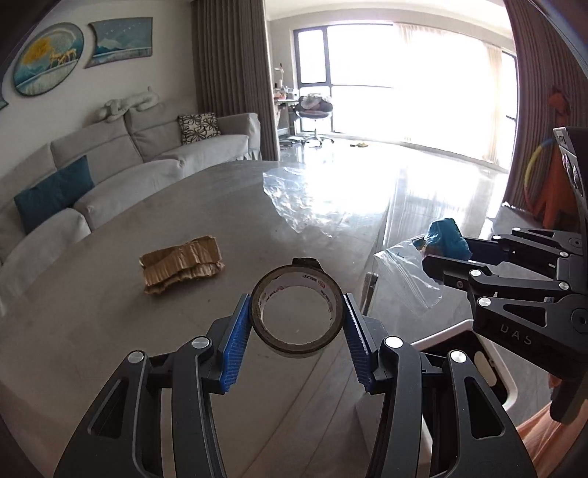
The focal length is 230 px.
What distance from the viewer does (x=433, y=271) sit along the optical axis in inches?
5.33

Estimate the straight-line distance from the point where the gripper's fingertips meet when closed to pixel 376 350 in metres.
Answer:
0.065

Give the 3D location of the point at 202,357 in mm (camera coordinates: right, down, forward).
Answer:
(-33, 39, 68)

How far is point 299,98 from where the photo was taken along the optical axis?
295.1 cm

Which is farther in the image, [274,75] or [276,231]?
[274,75]

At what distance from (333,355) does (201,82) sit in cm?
288.1

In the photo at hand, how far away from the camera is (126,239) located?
0.396 metres

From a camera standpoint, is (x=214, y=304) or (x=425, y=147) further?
(x=425, y=147)

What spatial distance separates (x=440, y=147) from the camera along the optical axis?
287.1cm

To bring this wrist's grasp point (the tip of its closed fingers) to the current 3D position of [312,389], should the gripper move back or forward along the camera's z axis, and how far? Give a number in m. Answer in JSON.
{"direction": "forward", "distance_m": 0.035}

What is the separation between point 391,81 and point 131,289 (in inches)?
158.57

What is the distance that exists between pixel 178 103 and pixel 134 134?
660mm

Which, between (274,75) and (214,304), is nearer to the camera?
(214,304)

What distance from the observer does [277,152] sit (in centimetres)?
219.7

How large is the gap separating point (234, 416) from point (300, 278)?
13.7 cm

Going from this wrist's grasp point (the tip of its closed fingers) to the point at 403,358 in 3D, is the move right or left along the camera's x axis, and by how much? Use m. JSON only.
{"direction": "right", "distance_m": 0.037}

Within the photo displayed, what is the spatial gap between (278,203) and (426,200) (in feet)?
4.918

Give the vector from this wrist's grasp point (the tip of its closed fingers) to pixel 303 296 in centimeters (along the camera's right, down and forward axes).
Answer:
(0.9, 2.2, 12.4)

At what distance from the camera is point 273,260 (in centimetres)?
31.2

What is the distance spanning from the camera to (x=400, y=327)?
0.642 metres

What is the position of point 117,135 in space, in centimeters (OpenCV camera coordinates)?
(-146.3, -91.7, 125.0)

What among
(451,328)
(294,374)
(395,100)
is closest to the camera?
(294,374)

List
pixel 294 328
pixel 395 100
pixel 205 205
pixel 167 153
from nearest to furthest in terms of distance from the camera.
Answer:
1. pixel 294 328
2. pixel 205 205
3. pixel 167 153
4. pixel 395 100

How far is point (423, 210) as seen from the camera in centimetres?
132.8

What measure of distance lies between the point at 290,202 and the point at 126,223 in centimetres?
43.9

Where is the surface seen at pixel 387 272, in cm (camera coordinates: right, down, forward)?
(6.4, 1.8, 14.9)

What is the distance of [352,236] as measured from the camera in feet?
1.146
